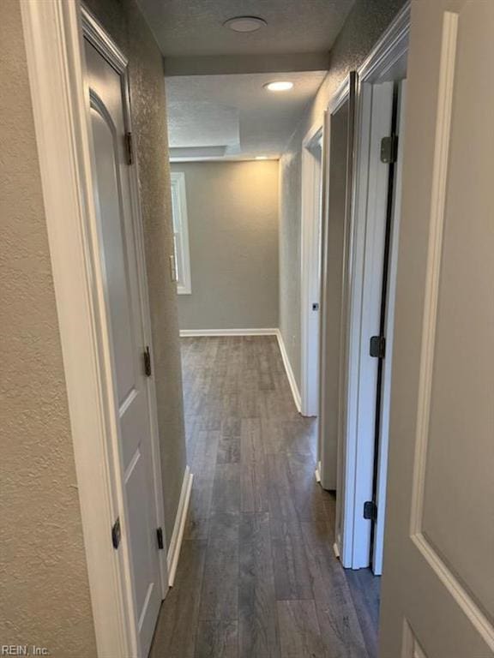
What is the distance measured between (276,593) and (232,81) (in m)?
2.54

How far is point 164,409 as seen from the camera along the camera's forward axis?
2.07 m

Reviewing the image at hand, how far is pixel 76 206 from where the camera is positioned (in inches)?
29.0

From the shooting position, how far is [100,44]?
4.11ft

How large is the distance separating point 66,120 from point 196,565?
2.05 meters

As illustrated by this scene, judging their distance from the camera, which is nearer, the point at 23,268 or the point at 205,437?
the point at 23,268

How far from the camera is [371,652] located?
168cm

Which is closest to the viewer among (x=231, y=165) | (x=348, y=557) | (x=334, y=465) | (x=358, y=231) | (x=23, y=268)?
(x=23, y=268)

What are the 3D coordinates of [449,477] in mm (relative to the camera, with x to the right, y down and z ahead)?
(343, 252, 744)

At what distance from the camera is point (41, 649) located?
958 mm

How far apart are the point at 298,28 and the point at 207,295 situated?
455cm

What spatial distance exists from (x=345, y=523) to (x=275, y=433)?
143cm

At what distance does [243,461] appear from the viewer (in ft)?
10.0

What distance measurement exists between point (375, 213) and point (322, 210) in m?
0.76

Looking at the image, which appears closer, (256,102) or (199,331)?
(256,102)

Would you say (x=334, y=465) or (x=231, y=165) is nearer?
(x=334, y=465)

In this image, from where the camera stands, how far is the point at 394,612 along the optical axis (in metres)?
0.97

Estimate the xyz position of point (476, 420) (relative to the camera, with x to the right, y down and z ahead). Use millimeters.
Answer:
(347, 138, 664)

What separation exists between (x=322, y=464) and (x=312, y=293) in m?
1.31

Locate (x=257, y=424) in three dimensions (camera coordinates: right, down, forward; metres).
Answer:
(0.09, 0.79, 3.61)

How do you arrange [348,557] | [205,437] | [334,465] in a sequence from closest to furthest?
[348,557], [334,465], [205,437]

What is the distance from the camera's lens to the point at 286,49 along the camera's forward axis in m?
2.16

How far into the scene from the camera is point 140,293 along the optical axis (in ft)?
5.39
